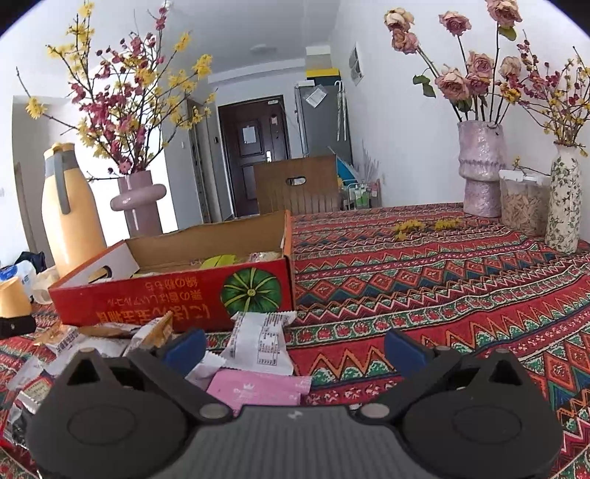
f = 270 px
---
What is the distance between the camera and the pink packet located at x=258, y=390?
Roughly 16.3 cm.

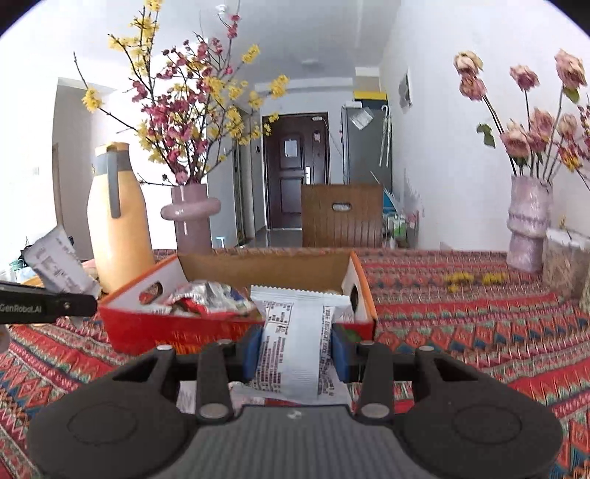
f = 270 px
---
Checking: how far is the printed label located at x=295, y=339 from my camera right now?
Roughly 11.9 cm.

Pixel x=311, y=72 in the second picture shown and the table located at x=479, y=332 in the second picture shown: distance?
Roughly 435.9 cm.

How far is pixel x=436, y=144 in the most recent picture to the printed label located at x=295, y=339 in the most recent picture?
Roughly 178.7 cm.

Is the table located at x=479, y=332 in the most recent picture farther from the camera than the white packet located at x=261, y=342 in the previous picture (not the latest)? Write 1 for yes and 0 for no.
1

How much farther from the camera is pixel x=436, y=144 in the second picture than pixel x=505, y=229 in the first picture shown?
101.1 cm.

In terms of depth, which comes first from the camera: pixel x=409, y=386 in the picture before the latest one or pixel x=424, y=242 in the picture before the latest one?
Pixel x=409, y=386 in the picture before the latest one.

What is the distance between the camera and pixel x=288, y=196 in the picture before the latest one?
Roughly 124.8 cm.

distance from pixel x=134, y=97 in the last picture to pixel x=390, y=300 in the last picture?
Roughly 60.5 cm.

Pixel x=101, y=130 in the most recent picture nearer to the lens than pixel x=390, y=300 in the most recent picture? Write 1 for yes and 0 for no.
0

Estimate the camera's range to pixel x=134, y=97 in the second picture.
Roughly 38.7 cm.

